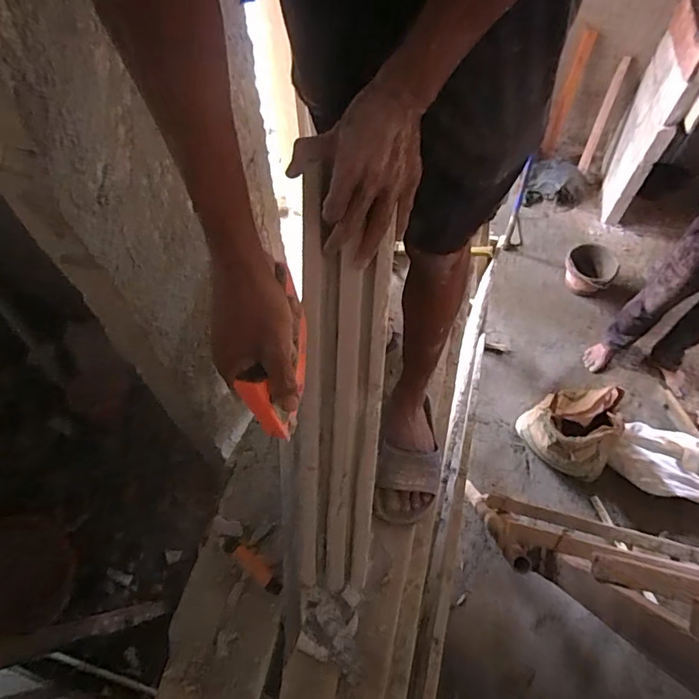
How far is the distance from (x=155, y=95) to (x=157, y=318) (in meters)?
0.738

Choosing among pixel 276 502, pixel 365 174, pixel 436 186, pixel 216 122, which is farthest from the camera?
pixel 276 502

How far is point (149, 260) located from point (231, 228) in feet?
2.083

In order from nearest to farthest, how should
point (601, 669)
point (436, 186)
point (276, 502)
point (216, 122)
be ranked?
point (216, 122), point (436, 186), point (276, 502), point (601, 669)

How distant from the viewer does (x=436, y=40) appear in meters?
0.412

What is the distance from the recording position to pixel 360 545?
0.679 meters

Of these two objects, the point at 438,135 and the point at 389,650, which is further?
the point at 389,650

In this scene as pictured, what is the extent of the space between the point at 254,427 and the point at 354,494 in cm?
41.3

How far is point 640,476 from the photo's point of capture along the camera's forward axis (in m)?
1.984

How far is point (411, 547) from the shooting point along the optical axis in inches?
33.36

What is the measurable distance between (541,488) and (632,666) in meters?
0.669

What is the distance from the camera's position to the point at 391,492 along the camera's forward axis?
864 millimetres

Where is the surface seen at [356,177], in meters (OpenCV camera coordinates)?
(0.006, -0.161, 0.453)

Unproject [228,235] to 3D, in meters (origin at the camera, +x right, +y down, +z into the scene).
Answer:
(-0.093, -0.088, 0.369)

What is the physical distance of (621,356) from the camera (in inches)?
94.81

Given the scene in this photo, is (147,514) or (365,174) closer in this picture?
(365,174)

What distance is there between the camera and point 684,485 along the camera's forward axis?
1.932m

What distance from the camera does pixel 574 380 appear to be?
2.310m

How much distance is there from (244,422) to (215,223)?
53.78 inches

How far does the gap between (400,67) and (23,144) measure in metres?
0.508

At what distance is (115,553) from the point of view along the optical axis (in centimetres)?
207.1

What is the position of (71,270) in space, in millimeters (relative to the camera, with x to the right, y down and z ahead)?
(-474, -134, 821)

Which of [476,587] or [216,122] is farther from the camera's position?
[476,587]
